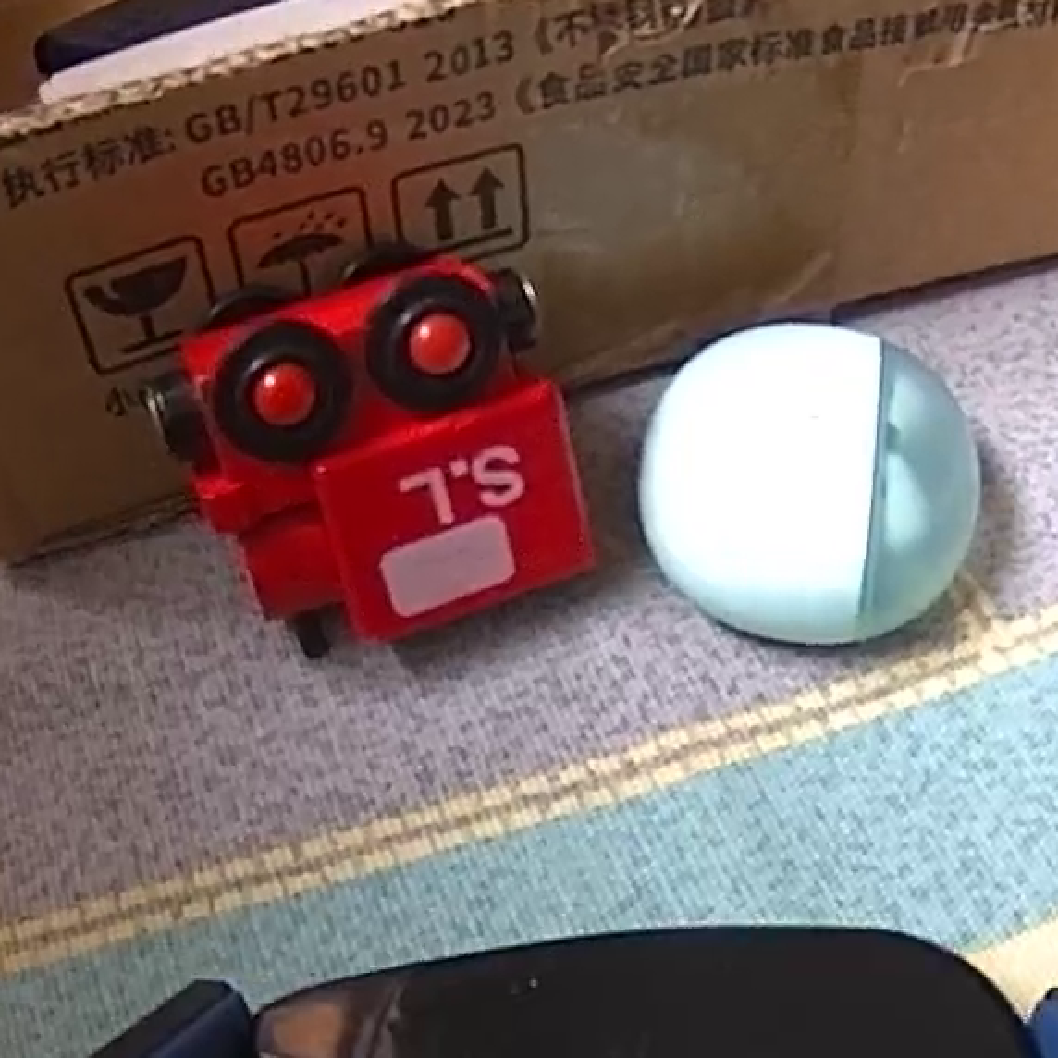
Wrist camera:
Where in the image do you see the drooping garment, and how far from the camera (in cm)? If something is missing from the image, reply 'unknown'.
unknown
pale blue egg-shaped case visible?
Yes.
